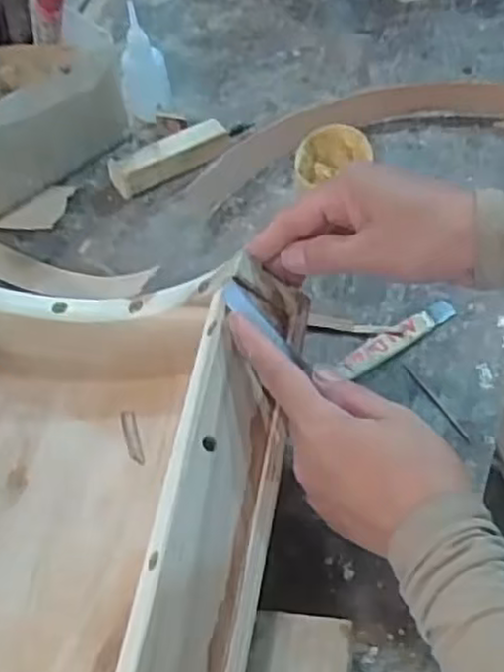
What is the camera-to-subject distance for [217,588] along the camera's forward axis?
1.036 feet

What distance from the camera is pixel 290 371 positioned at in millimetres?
353

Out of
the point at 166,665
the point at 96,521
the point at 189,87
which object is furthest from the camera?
the point at 189,87

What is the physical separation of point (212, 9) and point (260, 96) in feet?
0.425

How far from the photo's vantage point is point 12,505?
43.5cm

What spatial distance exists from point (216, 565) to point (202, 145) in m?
0.385

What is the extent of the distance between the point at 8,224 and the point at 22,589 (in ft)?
0.974

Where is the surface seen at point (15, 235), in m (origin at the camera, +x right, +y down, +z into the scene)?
(-0.172, -0.068, 0.587)

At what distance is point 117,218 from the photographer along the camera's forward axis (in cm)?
59.6

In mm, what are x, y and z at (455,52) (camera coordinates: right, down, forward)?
(190, -252, 700)

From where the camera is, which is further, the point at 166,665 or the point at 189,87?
the point at 189,87

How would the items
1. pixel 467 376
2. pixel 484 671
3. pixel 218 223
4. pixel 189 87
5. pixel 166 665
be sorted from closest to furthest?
pixel 484 671, pixel 166 665, pixel 467 376, pixel 218 223, pixel 189 87

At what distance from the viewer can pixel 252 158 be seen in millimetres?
611

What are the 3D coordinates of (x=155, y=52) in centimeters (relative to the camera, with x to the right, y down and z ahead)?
(-7.1, -21.3, 63.3)

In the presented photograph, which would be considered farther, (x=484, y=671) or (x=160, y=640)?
(x=160, y=640)

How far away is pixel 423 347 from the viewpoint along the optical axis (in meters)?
0.502

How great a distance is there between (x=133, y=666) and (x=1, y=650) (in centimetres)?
13.4

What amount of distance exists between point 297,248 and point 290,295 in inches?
1.17

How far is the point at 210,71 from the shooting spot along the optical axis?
70.1 cm

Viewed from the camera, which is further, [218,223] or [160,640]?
[218,223]

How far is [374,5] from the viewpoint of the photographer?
0.753m

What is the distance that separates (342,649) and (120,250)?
0.354 metres

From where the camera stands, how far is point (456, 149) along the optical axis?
2.046 feet
